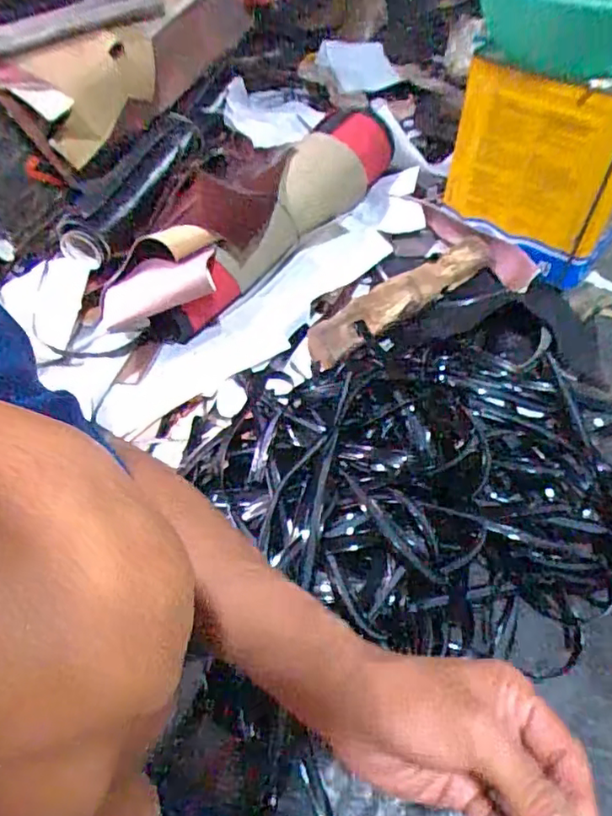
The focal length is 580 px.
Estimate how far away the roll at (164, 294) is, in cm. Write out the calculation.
Edge pixels: (102, 310), (213, 253)
Physical size ≈ 16.4 cm
Apparent size = sqrt((213 - 102)^2 + (310 - 253)^2) = 125 px
Distance = focal length * physical size / apparent size = 580 * 16.4 / 125 = 76.1 cm
